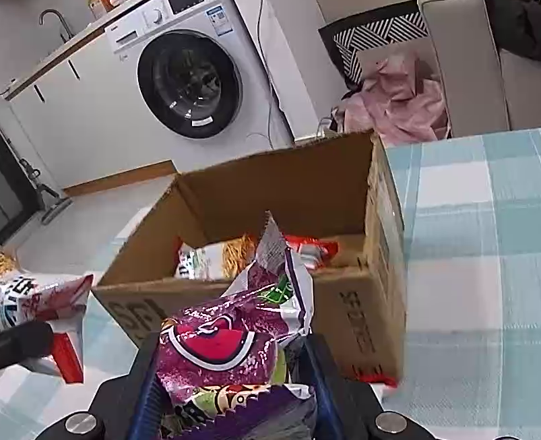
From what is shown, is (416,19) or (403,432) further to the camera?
(416,19)

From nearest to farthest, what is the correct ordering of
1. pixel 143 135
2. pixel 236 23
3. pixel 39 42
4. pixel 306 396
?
pixel 306 396, pixel 236 23, pixel 143 135, pixel 39 42

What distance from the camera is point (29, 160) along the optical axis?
244.3 cm

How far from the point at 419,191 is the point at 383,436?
0.353 meters

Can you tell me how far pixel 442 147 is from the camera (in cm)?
44.6

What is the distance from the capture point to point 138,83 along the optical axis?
169.0 centimetres

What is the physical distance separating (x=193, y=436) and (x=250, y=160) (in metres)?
0.270

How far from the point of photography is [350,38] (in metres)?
1.781

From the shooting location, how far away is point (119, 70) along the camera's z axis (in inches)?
71.79

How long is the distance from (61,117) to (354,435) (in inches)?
100.19

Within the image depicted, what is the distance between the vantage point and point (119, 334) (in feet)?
1.266

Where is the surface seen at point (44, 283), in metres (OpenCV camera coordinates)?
(-0.120, 0.033, 0.196)

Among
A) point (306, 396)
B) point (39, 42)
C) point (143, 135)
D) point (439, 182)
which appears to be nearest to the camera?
point (306, 396)

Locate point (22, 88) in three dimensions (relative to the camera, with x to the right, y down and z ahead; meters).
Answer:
(-1.526, -0.854, 2.166)

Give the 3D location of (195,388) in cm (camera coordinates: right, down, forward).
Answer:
(-1.9, 4.3, 9.9)

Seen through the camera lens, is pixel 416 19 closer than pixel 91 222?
Yes

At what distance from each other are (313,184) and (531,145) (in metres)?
0.258

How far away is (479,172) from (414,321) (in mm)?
196

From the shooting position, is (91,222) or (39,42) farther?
(39,42)

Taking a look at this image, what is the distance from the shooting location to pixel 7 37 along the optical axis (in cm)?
223.0

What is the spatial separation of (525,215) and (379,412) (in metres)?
0.302

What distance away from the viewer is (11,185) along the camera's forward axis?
236.4 cm

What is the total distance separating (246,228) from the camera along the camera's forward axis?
0.391 m
